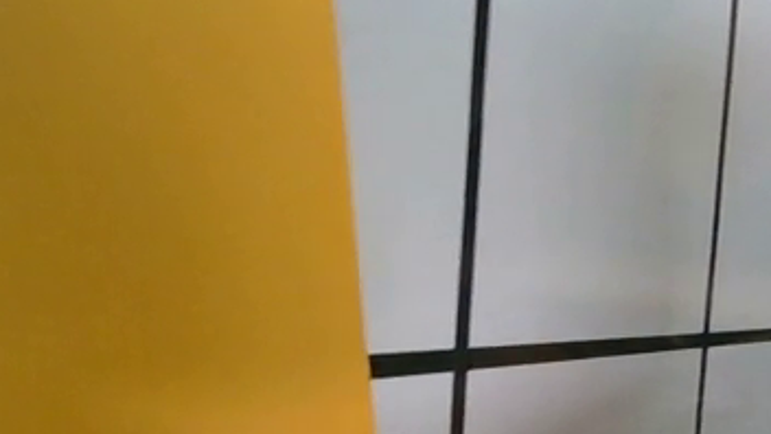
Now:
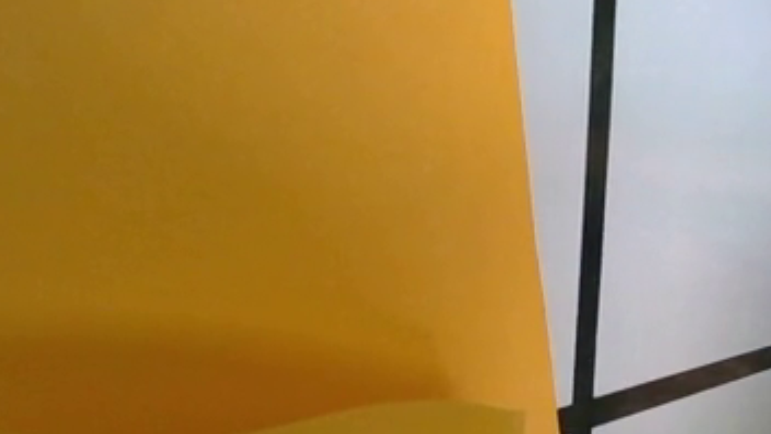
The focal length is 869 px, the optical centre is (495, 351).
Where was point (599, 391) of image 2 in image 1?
[471, 343]
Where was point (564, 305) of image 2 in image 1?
[449, 276]
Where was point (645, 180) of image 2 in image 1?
[504, 200]
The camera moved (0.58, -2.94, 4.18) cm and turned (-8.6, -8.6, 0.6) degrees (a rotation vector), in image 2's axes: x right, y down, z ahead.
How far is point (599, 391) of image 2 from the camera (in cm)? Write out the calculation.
Match in image 1: (471, 343)
Lens distortion: small
Corrected for the turn = (471, 343) rotated by (8.6, 8.6, -0.6) degrees = (602, 210)
Parallax in y = 210 − 391 = -181 px
Pixels from centre = 210 − 351 = -141 px
Depth = (focal length × move down − pixels from centre × move ahead) / parallax = (869 × (-2.94) − (-141) × 4.18) / (-181) = (-2554.86 − (-589.38)) / (-181) = -1965.48 / (-181) = 10.9 cm
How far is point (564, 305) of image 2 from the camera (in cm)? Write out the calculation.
Match in image 1: (449, 276)
Lens distortion: small
Corrected for the turn = (449, 276) rotated by (8.6, 8.6, -0.6) degrees = (579, 141)
Parallax in y = 141 − 305 = -164 px
Pixels from centre = 141 − 351 = -210 px
Depth = (focal length × move down − pixels from centre × move ahead) / parallax = (869 × (-2.94) − (-210) × 4.18) / (-164) = (-2554.86 − (-877.8)) / (-164) = -1677.06 / (-164) = 10.2 cm
